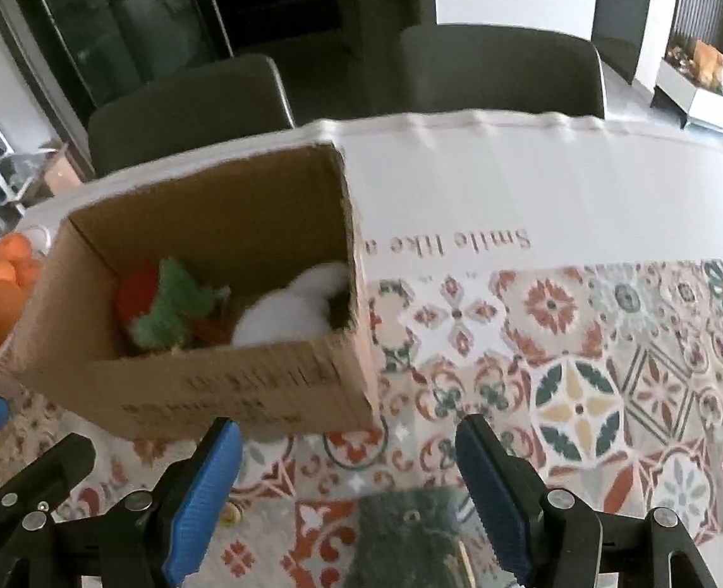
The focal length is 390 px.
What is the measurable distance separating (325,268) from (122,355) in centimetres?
20.6

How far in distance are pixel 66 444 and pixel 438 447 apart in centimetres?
24.3

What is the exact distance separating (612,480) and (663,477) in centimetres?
5.5

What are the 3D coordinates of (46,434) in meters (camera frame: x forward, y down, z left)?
(0.302, 0.148, 0.346)

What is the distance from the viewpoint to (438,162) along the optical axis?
0.459 metres

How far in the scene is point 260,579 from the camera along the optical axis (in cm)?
22.4

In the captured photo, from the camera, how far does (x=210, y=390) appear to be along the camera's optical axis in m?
0.192

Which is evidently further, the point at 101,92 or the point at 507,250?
the point at 101,92

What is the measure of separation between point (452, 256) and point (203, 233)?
0.228 metres

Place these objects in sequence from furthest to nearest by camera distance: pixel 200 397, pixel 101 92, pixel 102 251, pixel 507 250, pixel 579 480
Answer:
pixel 101 92, pixel 507 250, pixel 102 251, pixel 579 480, pixel 200 397

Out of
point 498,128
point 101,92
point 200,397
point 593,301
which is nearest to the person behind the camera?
point 200,397

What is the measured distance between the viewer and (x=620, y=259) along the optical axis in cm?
34.9

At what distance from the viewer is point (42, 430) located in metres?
0.305

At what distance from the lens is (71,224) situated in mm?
257

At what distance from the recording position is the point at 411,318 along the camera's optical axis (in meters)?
0.337

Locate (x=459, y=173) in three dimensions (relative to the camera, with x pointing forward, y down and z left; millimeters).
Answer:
(442, -145, -118)

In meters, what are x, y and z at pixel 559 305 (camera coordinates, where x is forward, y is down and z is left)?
(0.329, 0.008, -0.184)

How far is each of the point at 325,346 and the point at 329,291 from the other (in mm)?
146

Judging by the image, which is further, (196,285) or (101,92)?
(101,92)

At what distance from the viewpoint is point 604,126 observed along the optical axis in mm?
489

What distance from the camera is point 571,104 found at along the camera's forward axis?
1.740 ft

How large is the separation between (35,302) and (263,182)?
0.629 ft

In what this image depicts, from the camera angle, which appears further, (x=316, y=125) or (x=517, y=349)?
(x=316, y=125)
